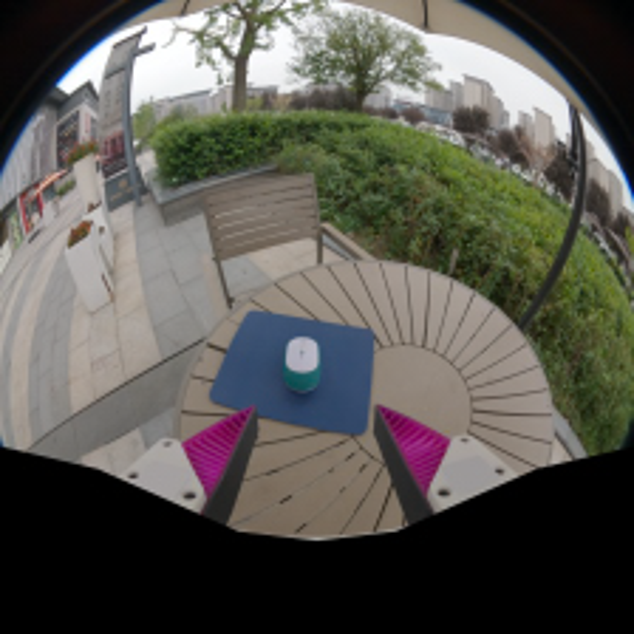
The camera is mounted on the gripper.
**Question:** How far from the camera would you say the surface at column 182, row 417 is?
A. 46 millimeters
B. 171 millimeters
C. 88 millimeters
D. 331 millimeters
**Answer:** D.

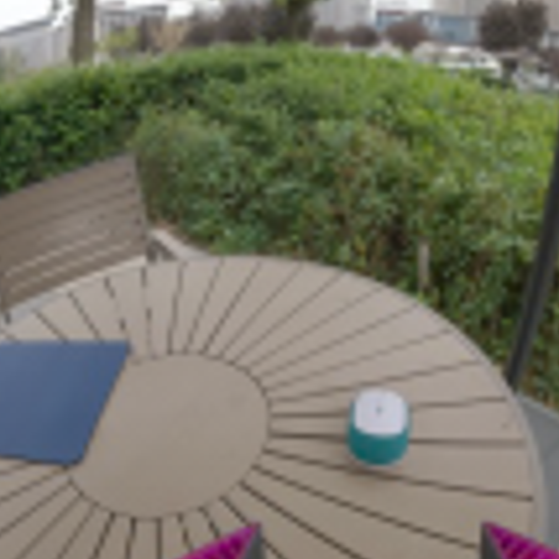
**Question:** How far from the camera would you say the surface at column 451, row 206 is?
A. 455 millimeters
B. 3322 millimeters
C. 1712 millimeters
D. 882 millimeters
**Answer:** C.

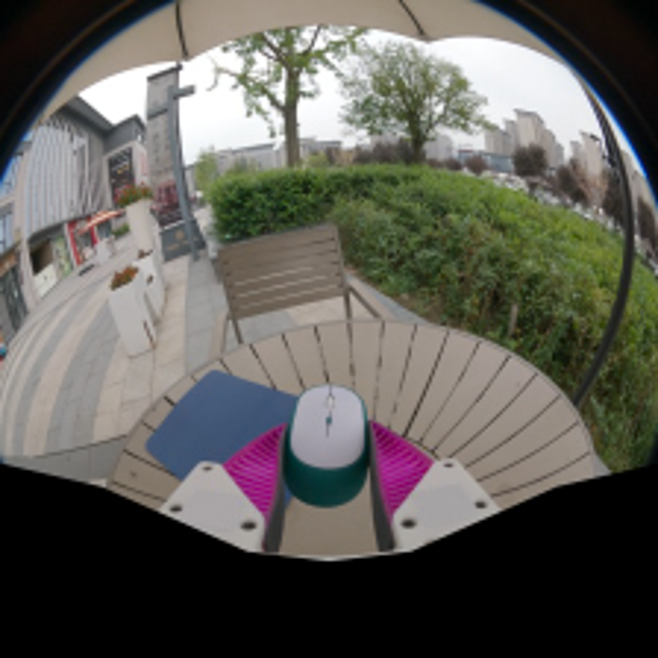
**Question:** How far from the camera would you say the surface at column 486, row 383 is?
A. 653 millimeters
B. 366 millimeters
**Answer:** B.

